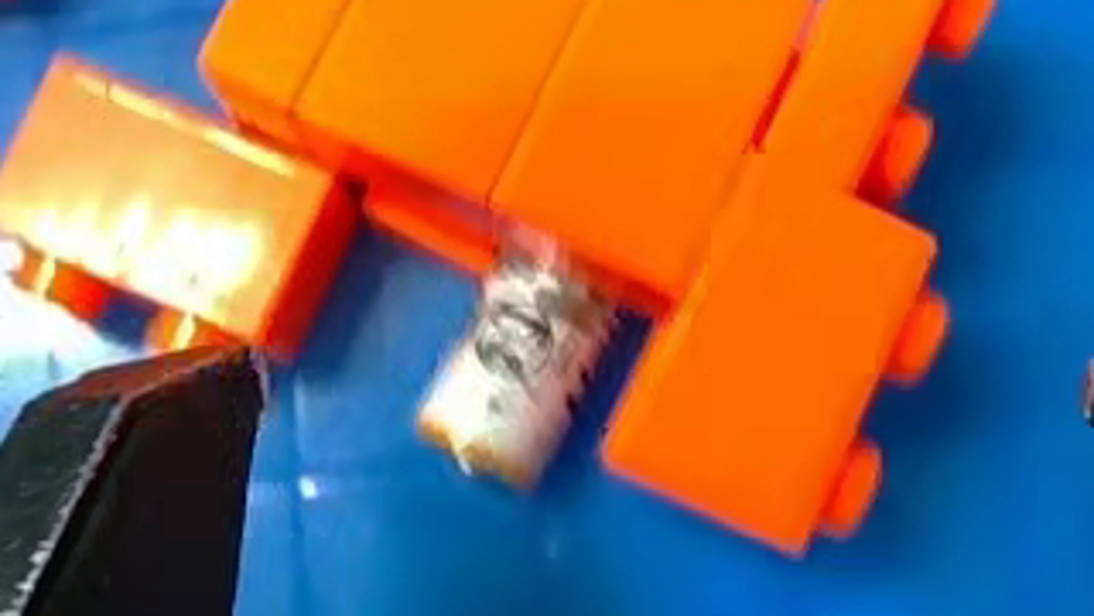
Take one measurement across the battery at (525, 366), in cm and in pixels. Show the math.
Actual size ≈ 1.2 cm
Opposite edges: (466, 335), (584, 398)
Apparent size = √((584 − 466)² + (398 − 335)²) = 134 px
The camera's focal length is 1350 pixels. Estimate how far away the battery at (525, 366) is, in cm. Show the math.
Depth = focal length × actual size ÷ apparent size = 1350 × 1.2 ÷ 134 = 12.1 cm
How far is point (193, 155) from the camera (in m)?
0.12
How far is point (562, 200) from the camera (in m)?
0.11
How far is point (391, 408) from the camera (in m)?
0.13
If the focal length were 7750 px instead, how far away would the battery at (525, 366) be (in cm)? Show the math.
Depth = focal length × actual size ÷ apparent size = 7750 × 1.2 ÷ 134 = 69.4 cm
